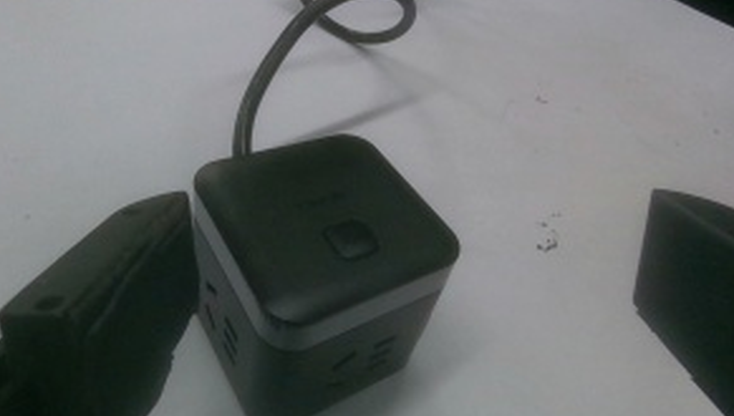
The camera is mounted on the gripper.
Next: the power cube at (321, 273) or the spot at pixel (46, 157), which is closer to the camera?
The power cube at (321, 273)
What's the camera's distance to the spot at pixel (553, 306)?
223 millimetres
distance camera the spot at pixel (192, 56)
294 millimetres
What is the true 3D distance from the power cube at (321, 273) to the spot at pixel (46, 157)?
154 millimetres
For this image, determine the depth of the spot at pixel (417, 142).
281 millimetres
